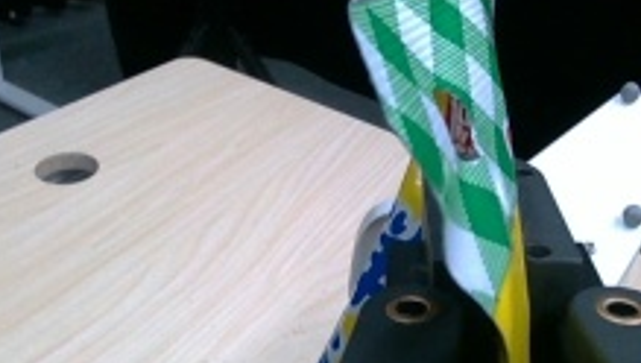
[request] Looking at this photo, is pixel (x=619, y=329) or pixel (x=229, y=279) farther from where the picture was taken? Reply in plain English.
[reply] Between pixel (x=229, y=279) and pixel (x=619, y=329), the one that lies farther from the camera is pixel (x=229, y=279).
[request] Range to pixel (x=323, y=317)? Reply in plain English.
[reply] From the look of it, pixel (x=323, y=317) is 46.8 cm from the camera.
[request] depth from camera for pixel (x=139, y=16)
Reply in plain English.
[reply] From the viewpoint of this photo, pixel (x=139, y=16) is 166.3 cm away.
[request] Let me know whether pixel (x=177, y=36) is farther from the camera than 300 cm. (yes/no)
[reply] No.
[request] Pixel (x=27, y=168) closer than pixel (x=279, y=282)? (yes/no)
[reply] No.
